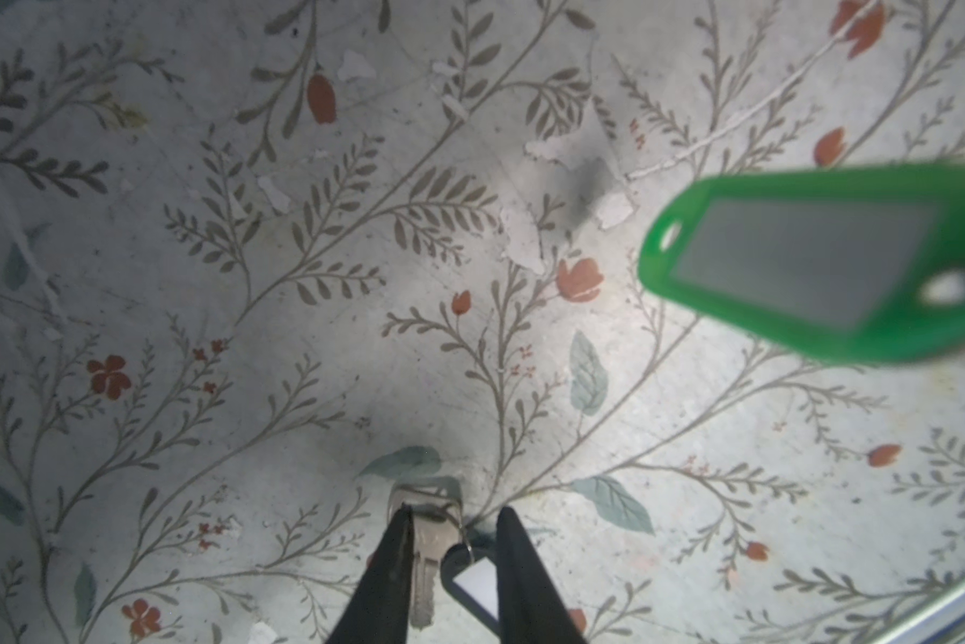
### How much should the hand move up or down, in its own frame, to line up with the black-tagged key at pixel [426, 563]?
2.3 cm down.

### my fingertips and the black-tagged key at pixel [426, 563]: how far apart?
2.5 cm.

